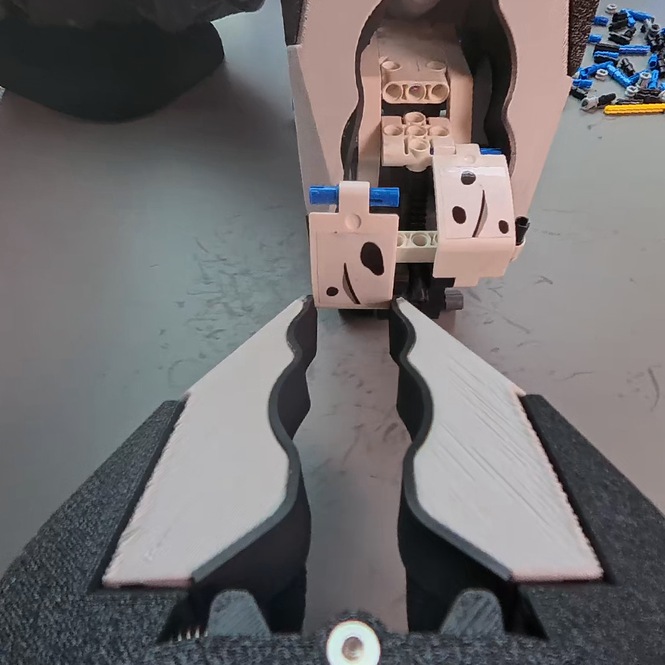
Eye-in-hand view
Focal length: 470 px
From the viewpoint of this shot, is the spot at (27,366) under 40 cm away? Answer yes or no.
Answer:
yes
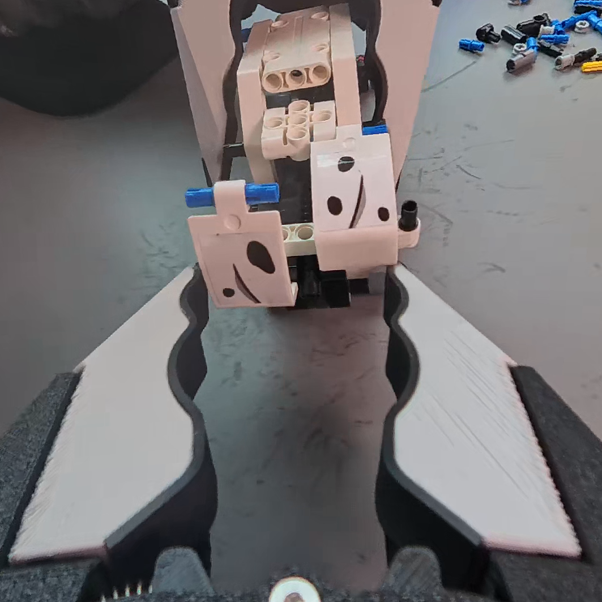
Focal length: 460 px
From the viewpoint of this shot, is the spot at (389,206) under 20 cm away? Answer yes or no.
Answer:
yes
